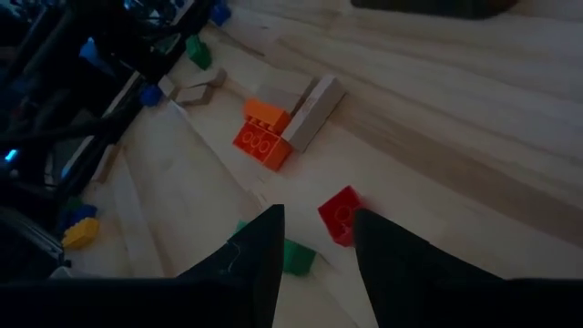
1. the tan wooden block at [326, 95], width
26 mm
2. Verify: width of the orange brick at [264, 145] > 50 mm? Reply YES or NO.
NO
3. I'm wondering how far the green brick at [298, 254] is from the tan wooden block at [326, 95].
149 mm
